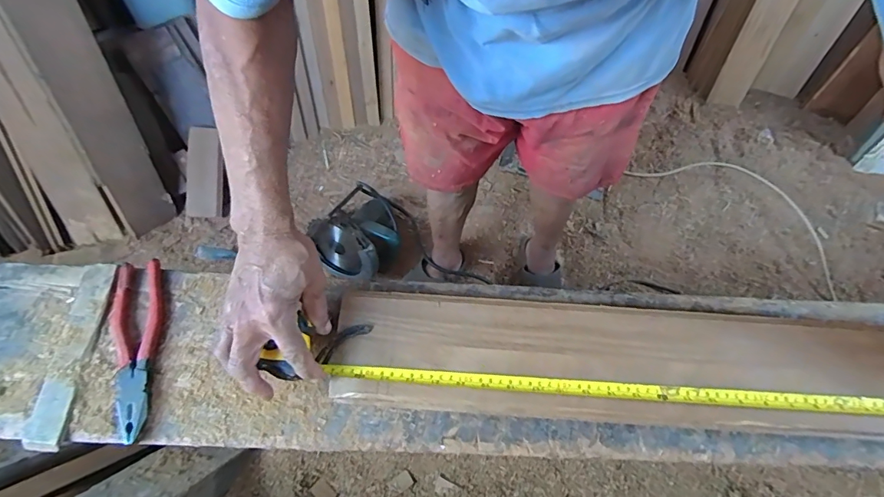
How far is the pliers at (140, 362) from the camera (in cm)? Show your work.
Edges: (128, 264), (128, 444)
Physical size parallel to the image plane ≈ 19.5 cm
Size in the image = 444 - 264 = 180 px
Focal length ≈ 460 px
Depth = focal length · physical size / size in the image = 460 · 19.5 / 180 = 49.8 cm
